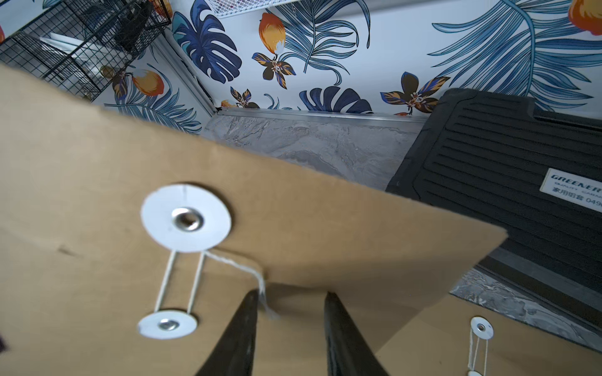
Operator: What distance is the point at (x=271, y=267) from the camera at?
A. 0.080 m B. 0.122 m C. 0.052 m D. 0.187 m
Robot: A.
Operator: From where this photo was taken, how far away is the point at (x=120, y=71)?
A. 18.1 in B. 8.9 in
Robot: A.
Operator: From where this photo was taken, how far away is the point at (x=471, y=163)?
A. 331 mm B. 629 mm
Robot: A.
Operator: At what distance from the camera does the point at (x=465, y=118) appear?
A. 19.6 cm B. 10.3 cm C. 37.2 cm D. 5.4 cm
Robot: C.
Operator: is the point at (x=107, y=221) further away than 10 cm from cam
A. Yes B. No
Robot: B.
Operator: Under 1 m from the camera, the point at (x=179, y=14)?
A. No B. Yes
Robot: B.
